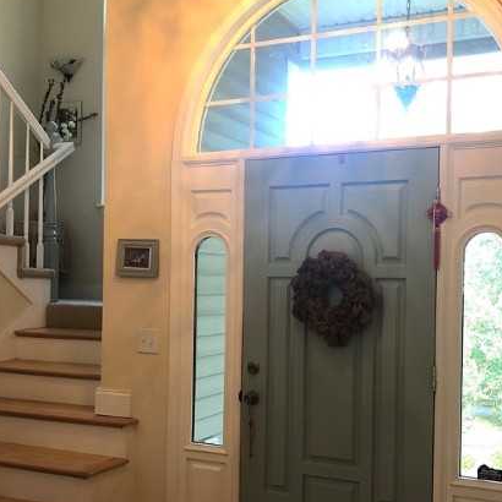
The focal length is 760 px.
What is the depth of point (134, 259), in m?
3.829
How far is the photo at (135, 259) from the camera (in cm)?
384.2
